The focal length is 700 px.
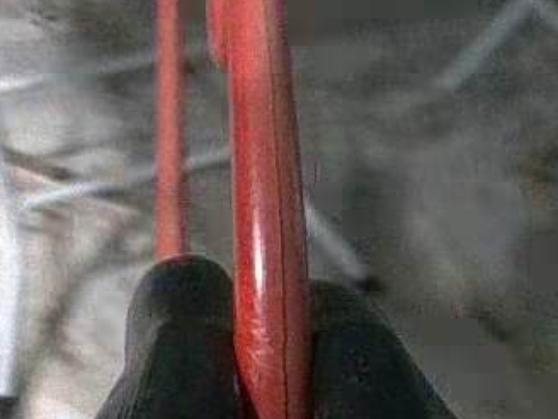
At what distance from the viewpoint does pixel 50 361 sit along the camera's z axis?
81.3cm

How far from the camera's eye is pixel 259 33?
85 mm

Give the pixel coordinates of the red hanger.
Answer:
(262, 113)

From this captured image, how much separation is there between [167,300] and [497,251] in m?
0.99

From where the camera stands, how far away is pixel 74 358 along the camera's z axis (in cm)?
82.1

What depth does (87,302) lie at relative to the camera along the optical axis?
0.87 metres

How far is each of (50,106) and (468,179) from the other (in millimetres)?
661

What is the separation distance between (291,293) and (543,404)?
901 millimetres

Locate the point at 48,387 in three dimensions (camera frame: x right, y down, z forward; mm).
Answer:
(-276, 213, 793)

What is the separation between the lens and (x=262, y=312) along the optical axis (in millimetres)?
69

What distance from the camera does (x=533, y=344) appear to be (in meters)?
0.93

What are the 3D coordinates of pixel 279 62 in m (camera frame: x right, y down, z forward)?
(0.000, -0.017, 0.085)

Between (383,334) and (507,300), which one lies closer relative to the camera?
(383,334)

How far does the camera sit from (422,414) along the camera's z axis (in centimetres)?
6.2

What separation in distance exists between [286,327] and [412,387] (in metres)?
0.01

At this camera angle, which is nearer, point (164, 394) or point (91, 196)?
point (164, 394)

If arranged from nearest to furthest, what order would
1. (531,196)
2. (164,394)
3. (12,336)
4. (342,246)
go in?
(164,394) → (12,336) → (342,246) → (531,196)

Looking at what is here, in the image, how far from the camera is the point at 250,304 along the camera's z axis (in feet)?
0.23
